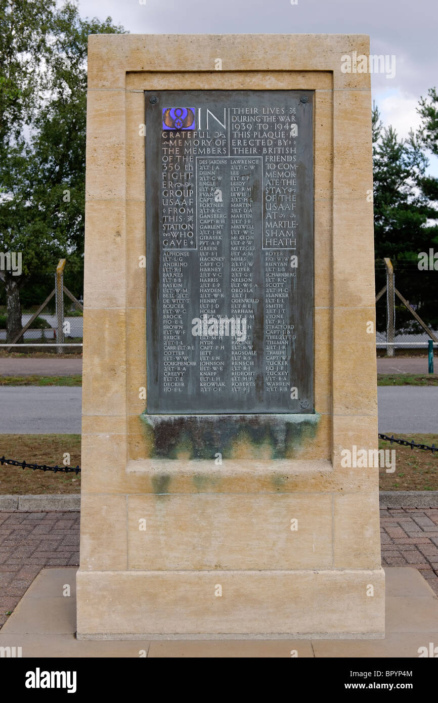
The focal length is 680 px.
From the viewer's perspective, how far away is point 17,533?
21.7 ft

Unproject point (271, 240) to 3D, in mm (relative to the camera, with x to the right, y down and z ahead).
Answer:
(361, -755, 4652)

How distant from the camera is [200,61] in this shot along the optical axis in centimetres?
453

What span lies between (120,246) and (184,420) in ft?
4.14

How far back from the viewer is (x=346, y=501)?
463 cm

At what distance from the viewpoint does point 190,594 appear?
4555 millimetres

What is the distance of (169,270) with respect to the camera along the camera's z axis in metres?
4.66

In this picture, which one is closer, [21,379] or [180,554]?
[180,554]

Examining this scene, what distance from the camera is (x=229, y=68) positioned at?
179 inches

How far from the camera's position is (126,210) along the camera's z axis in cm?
462

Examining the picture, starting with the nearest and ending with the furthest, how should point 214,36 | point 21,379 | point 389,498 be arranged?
point 214,36 < point 389,498 < point 21,379

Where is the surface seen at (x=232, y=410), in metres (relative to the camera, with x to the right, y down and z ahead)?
(0.10, 0.41, 4.71)

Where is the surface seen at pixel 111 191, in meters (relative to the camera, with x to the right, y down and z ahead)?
(-0.72, -1.07, 4.57)

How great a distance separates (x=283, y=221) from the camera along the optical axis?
4648mm

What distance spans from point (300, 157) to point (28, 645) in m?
3.70

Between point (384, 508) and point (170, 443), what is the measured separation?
3.57 meters

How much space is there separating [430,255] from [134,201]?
2017cm

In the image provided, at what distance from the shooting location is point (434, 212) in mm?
23734

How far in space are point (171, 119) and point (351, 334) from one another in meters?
1.89

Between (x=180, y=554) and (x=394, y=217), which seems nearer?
(x=180, y=554)

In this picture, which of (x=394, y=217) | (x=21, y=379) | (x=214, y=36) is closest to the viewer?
(x=214, y=36)

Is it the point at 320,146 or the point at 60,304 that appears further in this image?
the point at 60,304

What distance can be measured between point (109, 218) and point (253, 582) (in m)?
2.63
